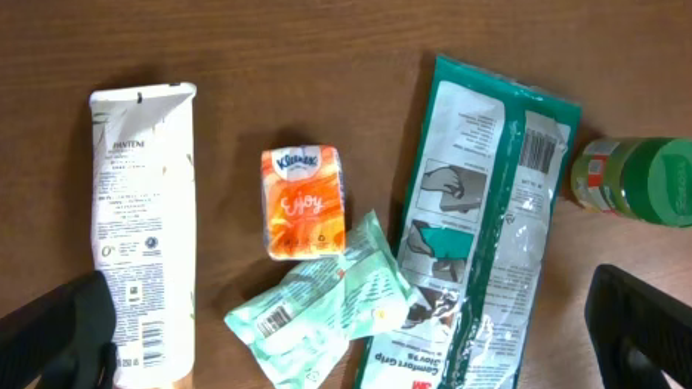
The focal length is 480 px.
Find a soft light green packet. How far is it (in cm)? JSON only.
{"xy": [340, 300], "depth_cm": 33.1}
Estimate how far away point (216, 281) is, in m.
0.344
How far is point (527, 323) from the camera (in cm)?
39.6
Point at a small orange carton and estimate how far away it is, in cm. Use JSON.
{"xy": [303, 198], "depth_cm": 33.0}
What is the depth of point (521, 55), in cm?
41.5
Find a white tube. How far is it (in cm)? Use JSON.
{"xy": [142, 116], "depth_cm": 31.1}
